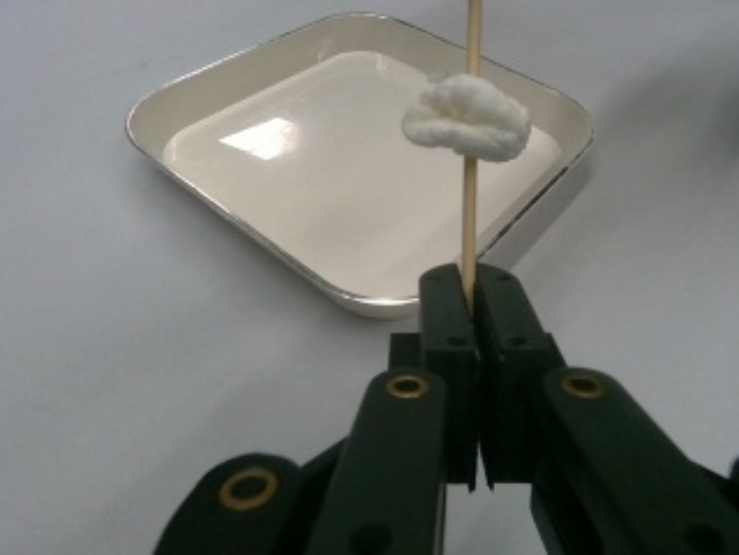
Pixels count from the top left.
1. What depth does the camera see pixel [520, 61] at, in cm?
27.8 cm
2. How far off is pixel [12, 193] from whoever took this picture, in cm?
19.9 cm
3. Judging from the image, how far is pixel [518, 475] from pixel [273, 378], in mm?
91 mm
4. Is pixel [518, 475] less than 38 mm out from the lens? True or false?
False
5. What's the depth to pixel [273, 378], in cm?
15.2 cm
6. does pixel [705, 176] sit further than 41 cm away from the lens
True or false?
False
